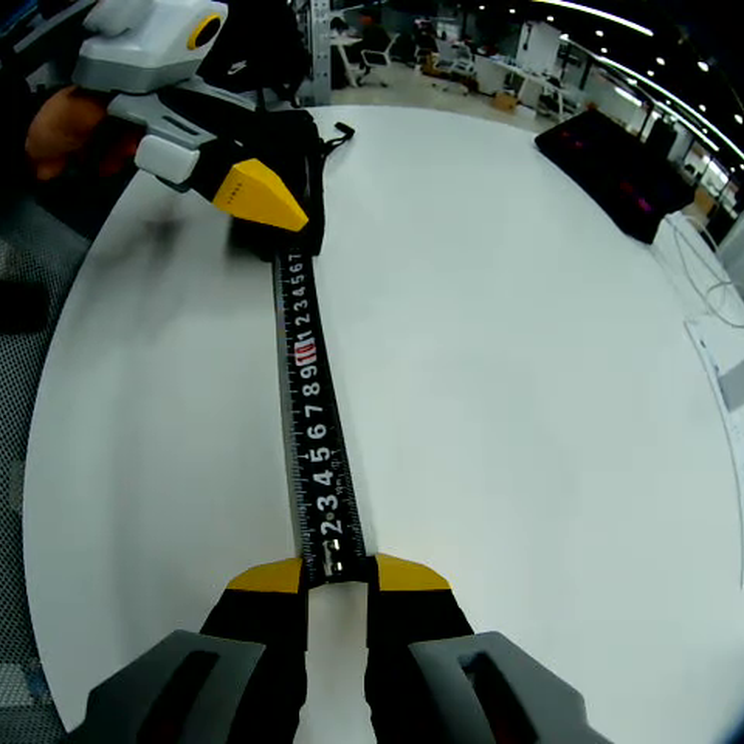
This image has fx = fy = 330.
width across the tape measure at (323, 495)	2.2 cm
